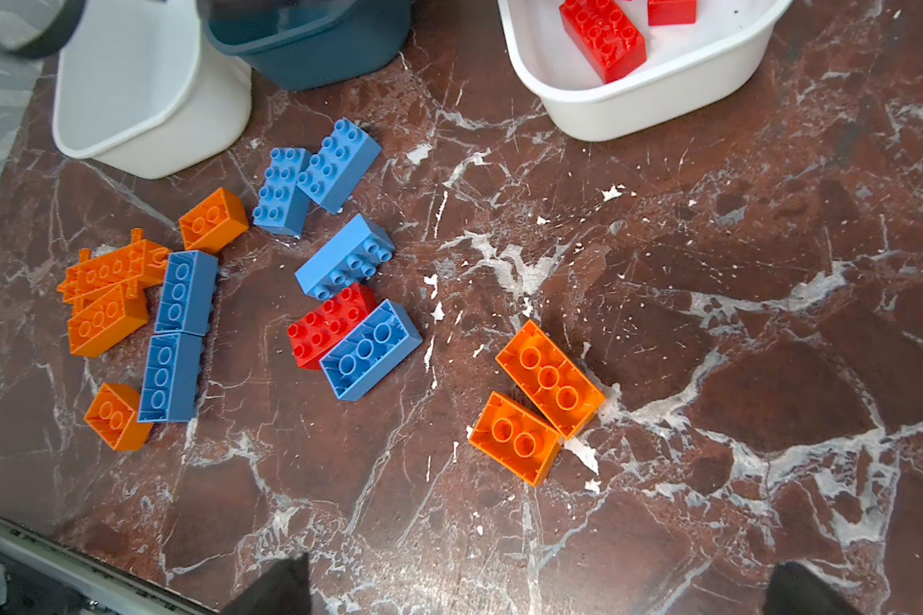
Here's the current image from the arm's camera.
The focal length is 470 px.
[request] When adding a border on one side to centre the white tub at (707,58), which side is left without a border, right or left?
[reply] left
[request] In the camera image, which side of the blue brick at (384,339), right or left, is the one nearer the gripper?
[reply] right
